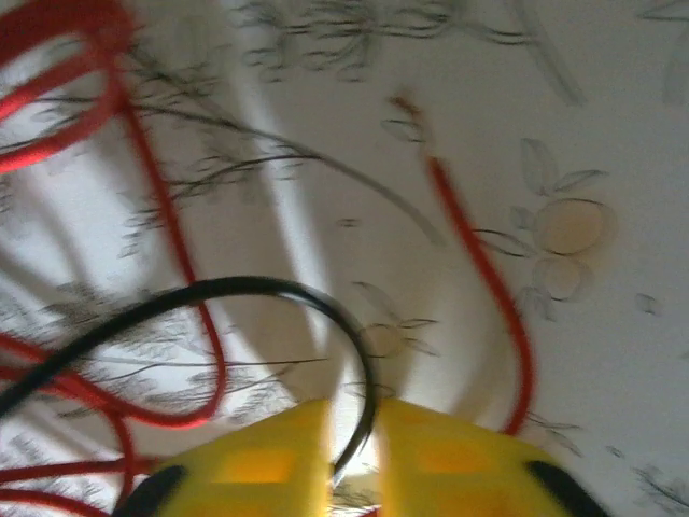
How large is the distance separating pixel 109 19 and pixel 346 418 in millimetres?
90

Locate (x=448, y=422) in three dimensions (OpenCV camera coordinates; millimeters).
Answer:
(18, 30, 76)

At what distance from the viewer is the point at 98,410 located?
10.0 centimetres

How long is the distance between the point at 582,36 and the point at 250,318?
3.11 inches

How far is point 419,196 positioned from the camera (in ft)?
0.254

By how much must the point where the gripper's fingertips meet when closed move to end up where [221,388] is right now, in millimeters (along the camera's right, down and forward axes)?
(-30, -6, 1)

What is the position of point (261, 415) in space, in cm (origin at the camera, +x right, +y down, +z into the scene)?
(-2.0, 3.6, 9.5)

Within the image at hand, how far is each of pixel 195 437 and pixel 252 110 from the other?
7.6 centimetres

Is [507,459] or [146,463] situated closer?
[507,459]

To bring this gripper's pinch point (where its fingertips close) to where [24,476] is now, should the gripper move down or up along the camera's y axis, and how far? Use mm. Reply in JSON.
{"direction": "down", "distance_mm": 21}

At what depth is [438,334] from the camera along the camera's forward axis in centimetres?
8.5

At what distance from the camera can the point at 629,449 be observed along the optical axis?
89mm

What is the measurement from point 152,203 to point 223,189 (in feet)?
0.050

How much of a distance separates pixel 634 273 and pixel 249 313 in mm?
75

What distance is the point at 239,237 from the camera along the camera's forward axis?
8.3cm

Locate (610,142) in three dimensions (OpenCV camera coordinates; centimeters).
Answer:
(4.5, -2.0, 7.2)

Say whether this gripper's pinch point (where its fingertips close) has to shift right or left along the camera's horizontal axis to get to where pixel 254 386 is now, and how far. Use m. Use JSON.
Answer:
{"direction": "left", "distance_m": 0.022}

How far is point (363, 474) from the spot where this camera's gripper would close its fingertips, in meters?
0.016

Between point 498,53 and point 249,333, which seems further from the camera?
point 249,333

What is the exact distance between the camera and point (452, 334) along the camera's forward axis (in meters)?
0.085

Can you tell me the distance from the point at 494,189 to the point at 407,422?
4.5cm

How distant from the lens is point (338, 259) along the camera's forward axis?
3.25 inches

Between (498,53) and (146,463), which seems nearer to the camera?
(498,53)

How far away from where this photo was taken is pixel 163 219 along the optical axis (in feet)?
0.275

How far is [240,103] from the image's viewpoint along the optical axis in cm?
7.6
